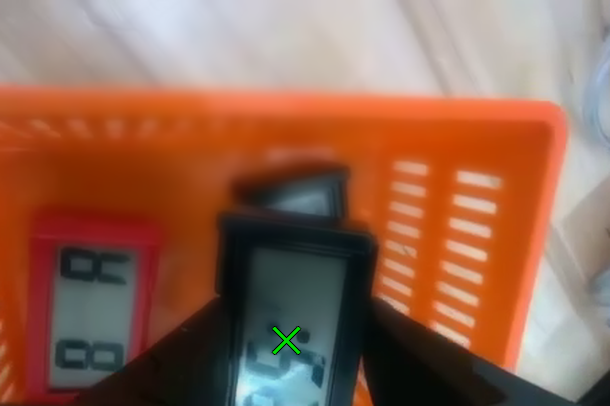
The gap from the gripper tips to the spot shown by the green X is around 1 cm.
